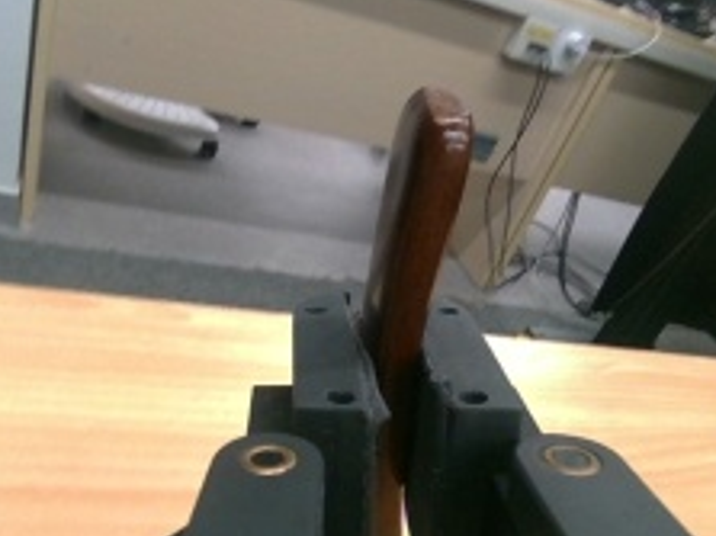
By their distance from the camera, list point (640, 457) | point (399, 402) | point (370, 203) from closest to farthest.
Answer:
point (399, 402), point (640, 457), point (370, 203)

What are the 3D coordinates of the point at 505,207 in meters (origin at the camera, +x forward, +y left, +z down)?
(1.801, -0.366, -0.151)

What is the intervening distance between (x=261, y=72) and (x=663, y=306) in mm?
1016

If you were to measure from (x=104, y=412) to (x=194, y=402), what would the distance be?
1.77 inches

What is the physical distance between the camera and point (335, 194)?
205.5 cm

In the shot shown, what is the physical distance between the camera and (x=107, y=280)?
4.445ft

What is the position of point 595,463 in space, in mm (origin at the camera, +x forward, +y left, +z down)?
(74, -25, 21)

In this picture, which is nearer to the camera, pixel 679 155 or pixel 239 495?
pixel 239 495

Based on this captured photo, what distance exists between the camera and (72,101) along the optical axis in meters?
1.960

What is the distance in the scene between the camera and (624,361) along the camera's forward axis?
53.9 centimetres

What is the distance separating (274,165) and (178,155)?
30.0 cm

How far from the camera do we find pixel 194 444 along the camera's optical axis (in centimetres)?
31.6

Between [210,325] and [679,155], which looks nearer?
[210,325]

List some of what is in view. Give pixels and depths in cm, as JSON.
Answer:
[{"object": "spoon handle", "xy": [415, 229], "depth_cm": 8.7}]

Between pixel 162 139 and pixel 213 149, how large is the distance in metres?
0.145

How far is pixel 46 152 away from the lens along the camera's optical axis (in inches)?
66.19

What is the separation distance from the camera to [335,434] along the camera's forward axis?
0.256 ft

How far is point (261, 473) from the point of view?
0.068m
